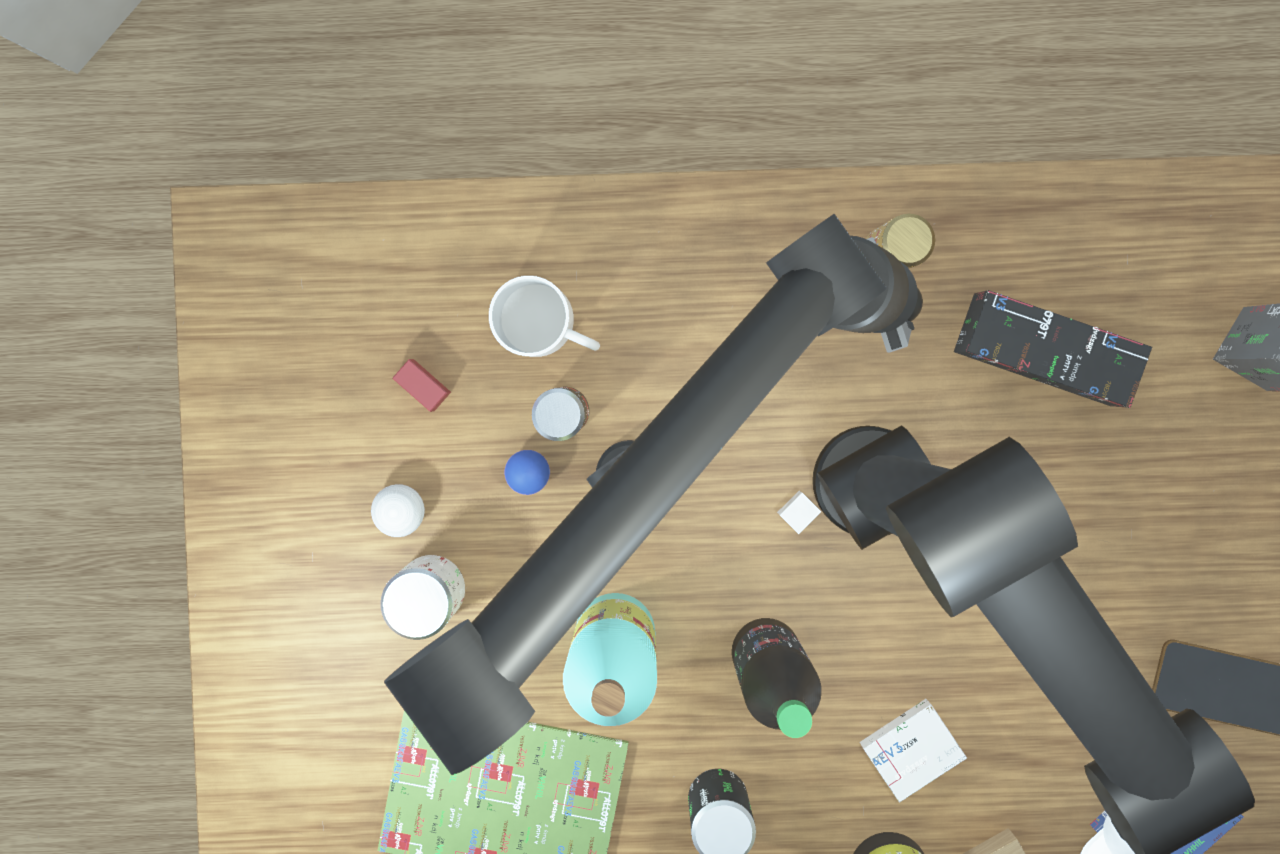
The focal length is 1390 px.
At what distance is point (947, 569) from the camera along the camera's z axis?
3.092 feet

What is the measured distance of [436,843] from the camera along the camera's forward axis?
1.535 m

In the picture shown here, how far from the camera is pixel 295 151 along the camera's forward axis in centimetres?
226.8

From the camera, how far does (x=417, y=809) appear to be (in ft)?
5.031

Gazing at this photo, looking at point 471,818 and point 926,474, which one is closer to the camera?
point 926,474

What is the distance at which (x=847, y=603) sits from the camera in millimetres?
1532

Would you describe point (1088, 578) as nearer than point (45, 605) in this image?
Yes

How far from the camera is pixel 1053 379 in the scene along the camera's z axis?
4.774 ft

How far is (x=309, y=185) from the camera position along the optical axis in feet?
4.970

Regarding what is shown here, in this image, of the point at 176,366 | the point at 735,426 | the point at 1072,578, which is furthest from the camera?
the point at 176,366

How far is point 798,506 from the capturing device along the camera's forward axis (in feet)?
4.913

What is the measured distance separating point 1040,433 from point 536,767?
2.181ft

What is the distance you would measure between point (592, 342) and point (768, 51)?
3.283 ft

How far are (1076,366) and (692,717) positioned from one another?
1.840 feet

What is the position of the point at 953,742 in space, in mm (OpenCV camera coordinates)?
(341, 343, 1510)

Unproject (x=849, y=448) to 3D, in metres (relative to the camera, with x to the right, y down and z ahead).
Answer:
(0.225, 0.023, 1.490)

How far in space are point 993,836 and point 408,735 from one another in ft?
2.157
